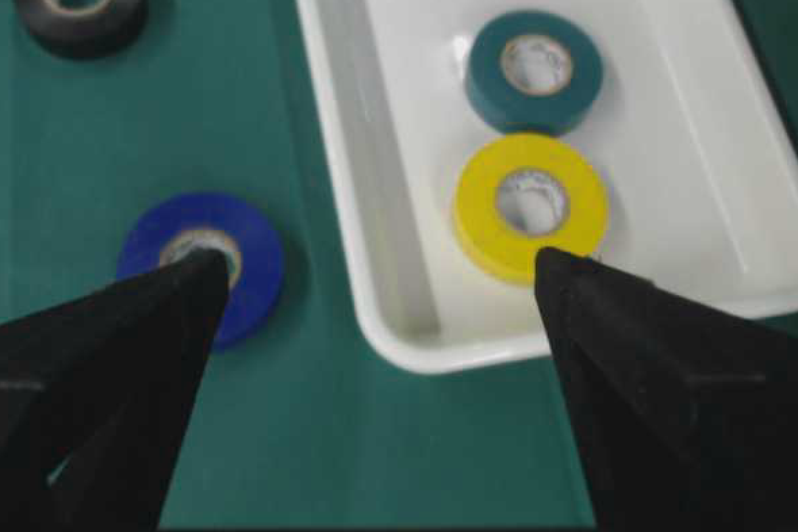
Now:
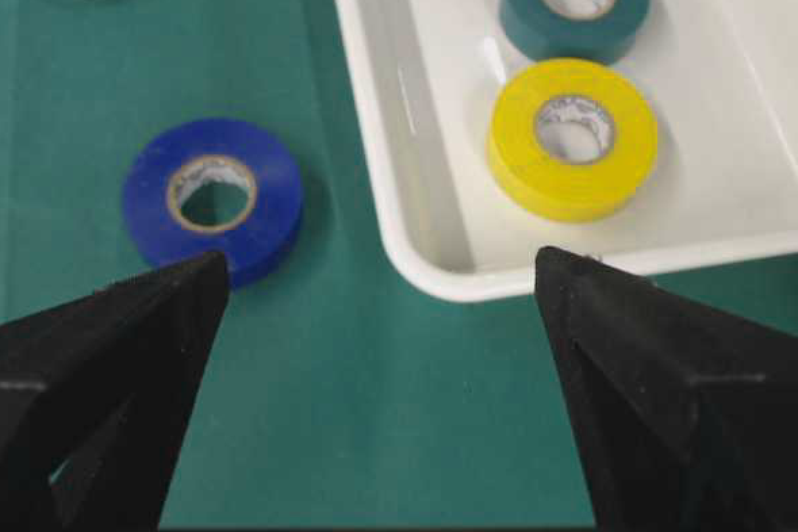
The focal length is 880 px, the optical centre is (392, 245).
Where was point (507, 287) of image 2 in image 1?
[469, 360]
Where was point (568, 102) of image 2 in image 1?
[526, 175]
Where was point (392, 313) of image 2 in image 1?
[365, 374]
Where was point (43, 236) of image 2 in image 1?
[43, 302]
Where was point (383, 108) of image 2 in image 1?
[357, 188]
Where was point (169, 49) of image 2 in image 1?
[157, 118]
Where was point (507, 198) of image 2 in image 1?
[471, 264]
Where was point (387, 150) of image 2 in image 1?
[361, 231]
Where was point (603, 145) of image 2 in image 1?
[558, 217]
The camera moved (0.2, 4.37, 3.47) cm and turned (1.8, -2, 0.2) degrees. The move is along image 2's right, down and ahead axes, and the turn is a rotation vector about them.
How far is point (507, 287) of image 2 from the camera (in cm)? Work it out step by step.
In image 1: (469, 360)
Lens distortion: small
Corrected for the turn = (469, 360) rotated by (-1.8, 2, -0.2) degrees = (501, 388)
Parallax in y = 388 - 287 = 101 px
Pixels from centre = 388 - 245 = 143 px
Depth = (focal length · move down - pixels from centre · move ahead) / parallax = (880 · 4.37 - 143 · 3.47) / 101 = (3845.6 - 496.21) / 101 = 3349.39 / 101 = 33.2 cm
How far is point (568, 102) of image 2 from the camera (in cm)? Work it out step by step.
In image 1: (526, 175)
Lens distortion: small
Corrected for the turn = (526, 175) rotated by (-1.8, 2, -0.2) degrees = (557, 202)
Parallax in y = 202 - 102 = 100 px
Pixels from centre = 202 - 245 = -43 px
Depth = (focal length · move down - pixels from centre · move ahead) / parallax = (880 · 4.37 - (-43) · 3.47) / 100 = (3845.6 - (-149.21)) / 100 = 3994.81 / 100 = 39.9 cm
